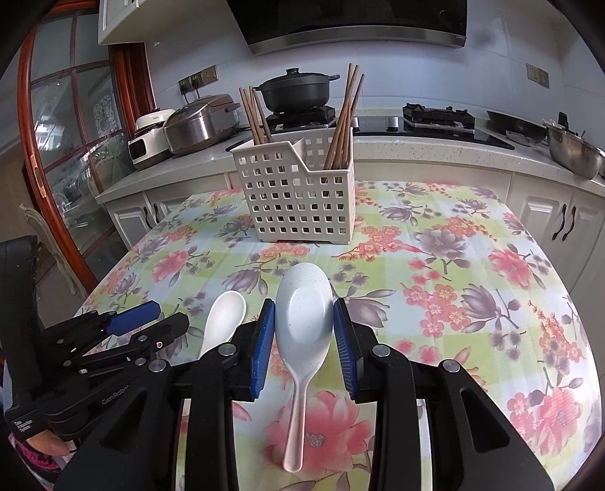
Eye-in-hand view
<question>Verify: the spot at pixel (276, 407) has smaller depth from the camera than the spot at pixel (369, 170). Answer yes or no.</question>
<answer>Yes.</answer>
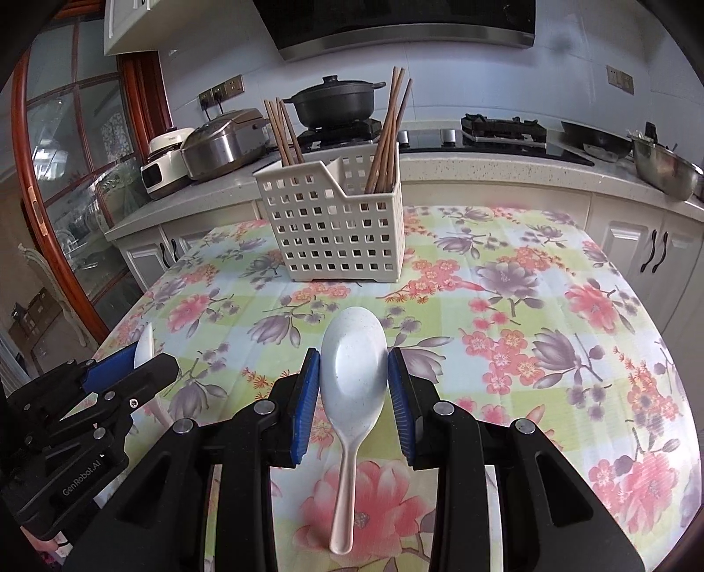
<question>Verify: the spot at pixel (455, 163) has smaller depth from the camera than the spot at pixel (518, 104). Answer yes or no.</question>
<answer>Yes.</answer>
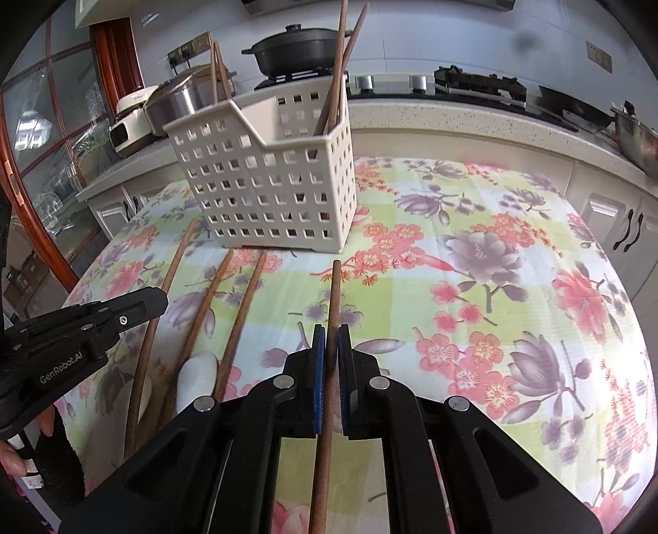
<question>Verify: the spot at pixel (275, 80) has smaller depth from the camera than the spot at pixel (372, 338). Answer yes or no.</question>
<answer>No.</answer>
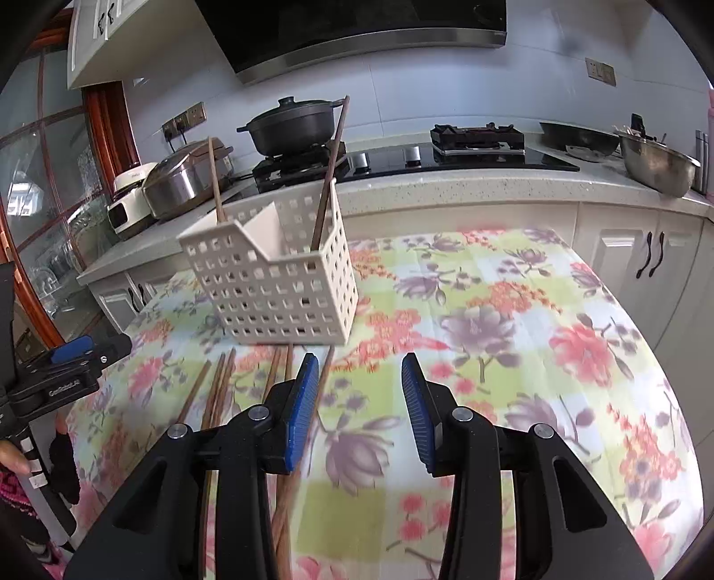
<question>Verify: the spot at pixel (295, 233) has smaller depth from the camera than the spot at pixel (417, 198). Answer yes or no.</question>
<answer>Yes.</answer>
